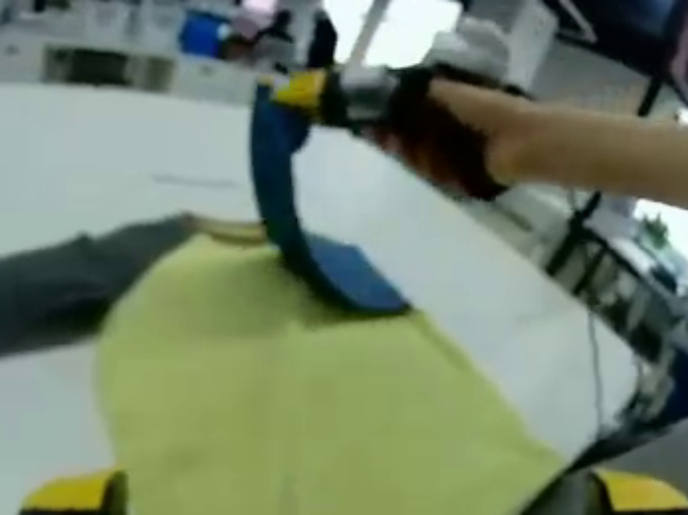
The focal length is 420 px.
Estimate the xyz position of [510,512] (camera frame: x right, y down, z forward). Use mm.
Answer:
(130, 195, 265)

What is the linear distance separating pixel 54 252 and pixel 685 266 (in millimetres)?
4486

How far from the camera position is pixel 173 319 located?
32.0 cm

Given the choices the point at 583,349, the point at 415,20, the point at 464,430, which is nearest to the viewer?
the point at 464,430

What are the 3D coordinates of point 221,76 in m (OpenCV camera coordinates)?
(-0.731, -1.096, 2.288)

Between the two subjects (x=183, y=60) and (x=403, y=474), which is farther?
(x=183, y=60)

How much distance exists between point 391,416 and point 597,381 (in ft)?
1.266

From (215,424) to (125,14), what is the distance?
2.437m

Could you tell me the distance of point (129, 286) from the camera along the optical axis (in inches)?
13.03

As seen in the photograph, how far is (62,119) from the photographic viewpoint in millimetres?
638

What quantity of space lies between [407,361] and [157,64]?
279.1cm

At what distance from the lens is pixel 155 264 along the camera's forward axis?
1.232 ft

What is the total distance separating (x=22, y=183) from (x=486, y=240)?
0.860 metres

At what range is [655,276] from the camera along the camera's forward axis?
71.9 centimetres

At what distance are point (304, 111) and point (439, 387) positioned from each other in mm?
276

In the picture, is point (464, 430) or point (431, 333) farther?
point (431, 333)

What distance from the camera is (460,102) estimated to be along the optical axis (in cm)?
29.2

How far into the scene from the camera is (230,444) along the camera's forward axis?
0.243 meters

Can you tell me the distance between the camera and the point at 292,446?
260 millimetres

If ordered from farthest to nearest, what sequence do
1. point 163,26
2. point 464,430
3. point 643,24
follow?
point 643,24 > point 163,26 > point 464,430

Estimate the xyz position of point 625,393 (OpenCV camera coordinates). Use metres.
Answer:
(0.430, 0.197, 0.513)

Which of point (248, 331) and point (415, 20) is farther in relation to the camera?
point (415, 20)

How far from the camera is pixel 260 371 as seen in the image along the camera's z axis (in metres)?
0.312
